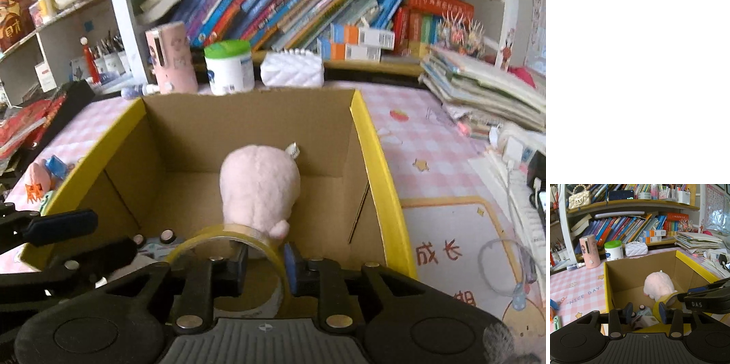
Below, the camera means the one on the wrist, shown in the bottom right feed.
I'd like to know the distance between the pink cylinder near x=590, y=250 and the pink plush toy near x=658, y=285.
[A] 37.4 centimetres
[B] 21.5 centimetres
[A] 37.4 centimetres
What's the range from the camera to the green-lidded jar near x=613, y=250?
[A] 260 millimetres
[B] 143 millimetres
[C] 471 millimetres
[C] 471 millimetres
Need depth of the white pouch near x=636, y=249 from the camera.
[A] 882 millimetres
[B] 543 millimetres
[B] 543 millimetres
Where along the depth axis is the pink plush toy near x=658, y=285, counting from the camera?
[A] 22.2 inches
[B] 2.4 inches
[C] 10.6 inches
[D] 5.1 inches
[C] 10.6 inches
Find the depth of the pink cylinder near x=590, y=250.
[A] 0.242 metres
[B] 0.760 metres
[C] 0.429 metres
[C] 0.429 metres
